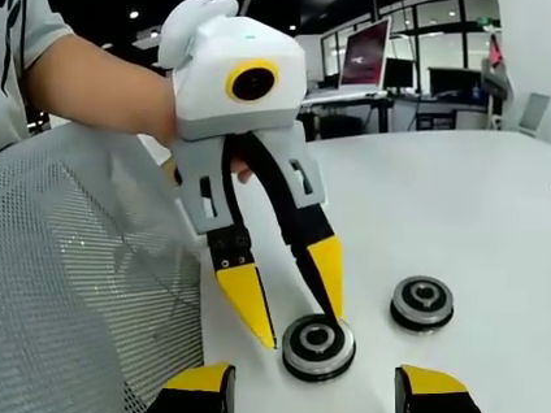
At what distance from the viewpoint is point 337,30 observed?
416.3 centimetres

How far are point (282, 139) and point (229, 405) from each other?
15.1cm

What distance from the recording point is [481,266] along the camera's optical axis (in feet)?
0.617

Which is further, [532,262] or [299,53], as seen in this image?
[532,262]

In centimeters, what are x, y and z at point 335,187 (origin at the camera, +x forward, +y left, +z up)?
(38.4, -8.6, 2.7)

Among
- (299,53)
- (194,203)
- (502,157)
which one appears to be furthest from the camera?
(502,157)

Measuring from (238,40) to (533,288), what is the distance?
28.1cm

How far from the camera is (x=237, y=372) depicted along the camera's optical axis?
0.146m

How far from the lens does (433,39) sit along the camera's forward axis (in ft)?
9.309

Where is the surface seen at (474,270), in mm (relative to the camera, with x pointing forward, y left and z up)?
(186, -171, -53)

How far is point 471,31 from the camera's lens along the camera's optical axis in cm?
223.1

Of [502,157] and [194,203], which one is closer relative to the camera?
[194,203]

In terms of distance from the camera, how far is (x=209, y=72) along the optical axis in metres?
0.119

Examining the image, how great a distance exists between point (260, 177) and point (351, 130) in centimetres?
226.2

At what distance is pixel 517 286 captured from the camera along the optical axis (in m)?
0.155

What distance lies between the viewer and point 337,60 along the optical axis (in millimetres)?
4404

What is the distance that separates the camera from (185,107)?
0.135m

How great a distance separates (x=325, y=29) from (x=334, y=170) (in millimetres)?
5067

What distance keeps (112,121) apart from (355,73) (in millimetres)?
827

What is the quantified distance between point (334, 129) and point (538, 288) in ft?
8.160

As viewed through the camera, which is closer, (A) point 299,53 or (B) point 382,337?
(A) point 299,53

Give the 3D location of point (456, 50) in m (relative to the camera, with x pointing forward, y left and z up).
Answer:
(2.540, -2.210, 2.123)

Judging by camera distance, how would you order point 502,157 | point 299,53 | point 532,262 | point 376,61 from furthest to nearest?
point 376,61 > point 502,157 > point 532,262 > point 299,53
